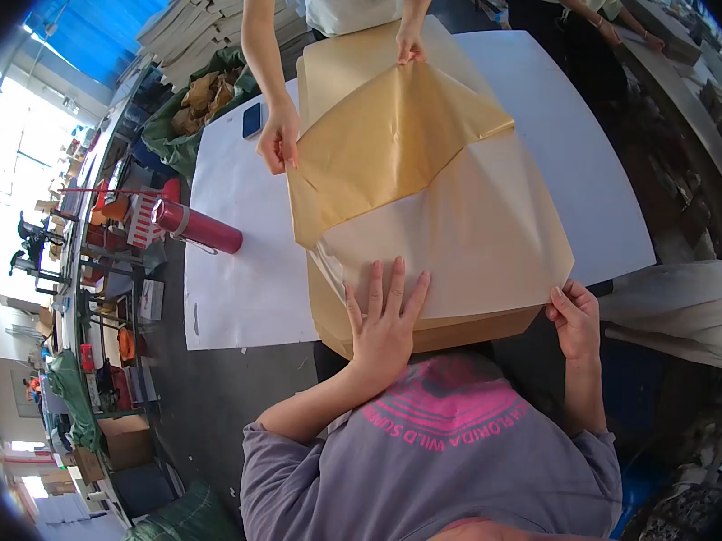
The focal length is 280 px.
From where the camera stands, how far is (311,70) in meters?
0.609

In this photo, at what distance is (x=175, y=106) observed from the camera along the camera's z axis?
44.00 inches

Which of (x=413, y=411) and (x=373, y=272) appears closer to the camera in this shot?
(x=413, y=411)

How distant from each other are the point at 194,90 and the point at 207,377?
5.590 ft

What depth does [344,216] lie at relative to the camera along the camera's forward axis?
1.221ft

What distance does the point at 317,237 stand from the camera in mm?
348

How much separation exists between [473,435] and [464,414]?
3.9 cm

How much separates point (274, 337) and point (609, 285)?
1.264m

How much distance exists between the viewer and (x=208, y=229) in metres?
0.565

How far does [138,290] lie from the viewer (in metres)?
1.789

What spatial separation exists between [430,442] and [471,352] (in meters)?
0.315

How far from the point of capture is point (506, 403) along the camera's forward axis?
268 millimetres

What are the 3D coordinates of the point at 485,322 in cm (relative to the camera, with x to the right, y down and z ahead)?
(19.5, 8.3, 40.1)

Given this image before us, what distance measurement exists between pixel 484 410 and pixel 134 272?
2.634 metres

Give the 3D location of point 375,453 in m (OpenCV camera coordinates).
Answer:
(0.012, 0.180, 0.229)

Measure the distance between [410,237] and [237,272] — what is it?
465mm

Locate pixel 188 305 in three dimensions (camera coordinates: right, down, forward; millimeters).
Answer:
(-505, 104, 694)

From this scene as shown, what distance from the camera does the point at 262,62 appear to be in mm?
345

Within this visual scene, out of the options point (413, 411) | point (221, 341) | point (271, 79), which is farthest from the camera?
point (221, 341)

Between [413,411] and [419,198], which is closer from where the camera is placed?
[413,411]

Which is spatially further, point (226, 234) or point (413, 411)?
point (226, 234)

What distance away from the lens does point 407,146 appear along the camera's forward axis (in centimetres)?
40.5

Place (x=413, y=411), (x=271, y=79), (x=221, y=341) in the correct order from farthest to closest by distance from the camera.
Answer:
(x=221, y=341) > (x=271, y=79) > (x=413, y=411)
